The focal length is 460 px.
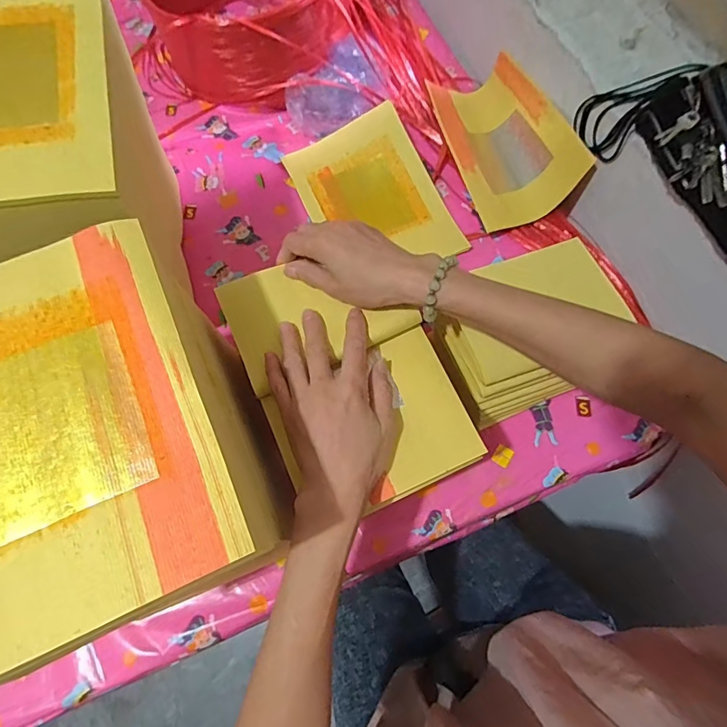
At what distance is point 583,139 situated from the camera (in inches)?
20.73

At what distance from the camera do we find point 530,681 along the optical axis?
0.294 meters

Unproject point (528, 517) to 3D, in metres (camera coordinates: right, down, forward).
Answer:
(0.375, 0.350, 1.044)

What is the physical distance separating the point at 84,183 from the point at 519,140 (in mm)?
511

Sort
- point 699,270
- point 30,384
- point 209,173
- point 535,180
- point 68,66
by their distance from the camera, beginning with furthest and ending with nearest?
1. point 209,173
2. point 535,180
3. point 699,270
4. point 68,66
5. point 30,384

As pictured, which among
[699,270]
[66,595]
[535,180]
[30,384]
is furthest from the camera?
[535,180]

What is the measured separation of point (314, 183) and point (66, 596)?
1.722 feet

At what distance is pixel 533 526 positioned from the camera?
100.4cm

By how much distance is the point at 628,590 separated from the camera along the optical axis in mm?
635

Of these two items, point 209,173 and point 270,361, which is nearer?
point 270,361

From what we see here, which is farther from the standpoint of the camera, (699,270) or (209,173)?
(209,173)

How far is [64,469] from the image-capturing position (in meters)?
0.252

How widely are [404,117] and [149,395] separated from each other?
53.1 cm

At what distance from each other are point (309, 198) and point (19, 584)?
0.505m

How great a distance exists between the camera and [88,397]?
267 millimetres

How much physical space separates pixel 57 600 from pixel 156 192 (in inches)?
14.83

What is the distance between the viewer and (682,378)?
1.005ft

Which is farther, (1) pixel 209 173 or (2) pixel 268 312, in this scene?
(1) pixel 209 173

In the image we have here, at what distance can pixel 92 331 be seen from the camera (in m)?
0.283

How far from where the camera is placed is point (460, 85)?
66.9cm

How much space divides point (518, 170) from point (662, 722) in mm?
547

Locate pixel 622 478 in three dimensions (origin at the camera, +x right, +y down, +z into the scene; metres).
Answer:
(0.390, 0.173, 0.693)

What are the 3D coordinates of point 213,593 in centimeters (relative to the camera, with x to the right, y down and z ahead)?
(-14.6, 22.4, 45.0)
